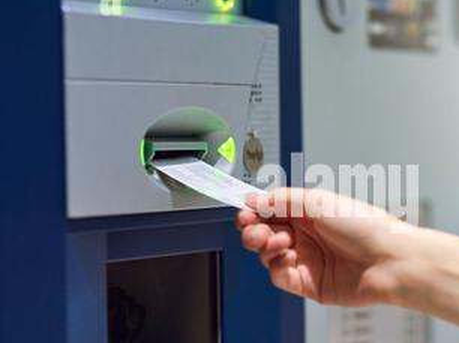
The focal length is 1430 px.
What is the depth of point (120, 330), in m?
1.267
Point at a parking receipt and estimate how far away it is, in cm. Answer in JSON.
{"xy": [207, 181], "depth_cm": 123.8}
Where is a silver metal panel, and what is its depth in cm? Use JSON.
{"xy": [162, 47], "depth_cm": 122.3}
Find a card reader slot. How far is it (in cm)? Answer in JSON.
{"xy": [173, 150], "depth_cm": 126.8}
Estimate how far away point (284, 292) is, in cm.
134.9
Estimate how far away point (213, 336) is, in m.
1.330
